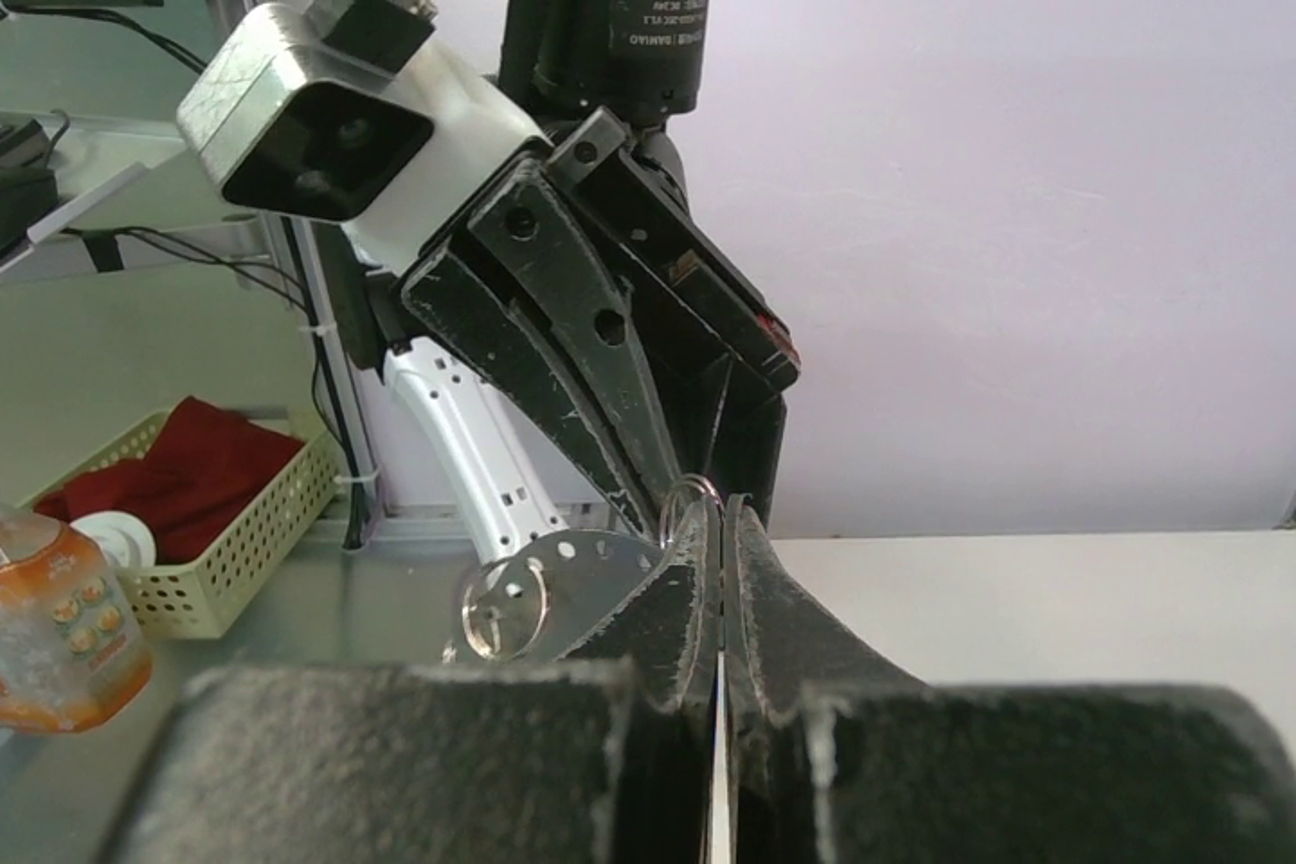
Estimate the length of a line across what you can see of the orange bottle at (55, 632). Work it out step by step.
True size ~ 15.1 cm
Edges: (55, 521), (55, 731)
Apparent size = 731 - 521 = 210 px
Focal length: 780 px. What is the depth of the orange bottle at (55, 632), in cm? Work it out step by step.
Depth = focal length * true size / apparent size = 780 * 15.1 / 210 = 56.1 cm
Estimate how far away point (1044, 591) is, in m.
0.723
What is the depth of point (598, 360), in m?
0.191
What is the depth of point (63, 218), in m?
0.456
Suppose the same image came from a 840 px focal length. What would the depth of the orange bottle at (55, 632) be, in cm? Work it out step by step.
Depth = focal length * true size / apparent size = 840 * 15.1 / 210 = 60.4 cm
